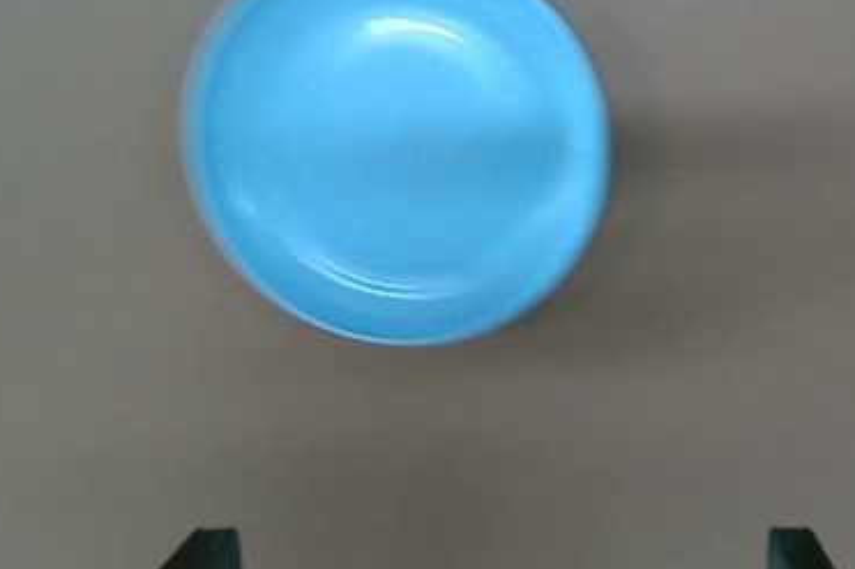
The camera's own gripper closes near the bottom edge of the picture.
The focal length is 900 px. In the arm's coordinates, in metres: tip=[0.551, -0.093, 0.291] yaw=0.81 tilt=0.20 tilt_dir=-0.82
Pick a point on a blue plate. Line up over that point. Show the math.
Blue plate: pixel (395, 114)
Where the gripper would land: (547, 169)
Offset right in the picture ≈ -0.074 m
Offset up in the picture ≈ 0.028 m
Picture right, in the arm's axes = (cos(yaw), sin(yaw)) = (cos(0.81), sin(0.81)) = (0.689, 0.724)
Picture up, in the arm's axes = (-sin(yaw), cos(yaw)) = (-0.724, 0.689)
Move = offset right × picture right + offset up × picture up = -0.074 × (0.689, 0.724) + 0.028 × (-0.724, 0.689) = (-0.071, -0.034) m
Target = tip + move = (0.551, -0.093) + (-0.071, -0.034) = (0.480, -0.127) m
Distance to move = √((-0.071)² + (-0.034)²) = 0.079 m
Already lined up (within 0.02 m)? 0.079 ≥ 0.02, so no
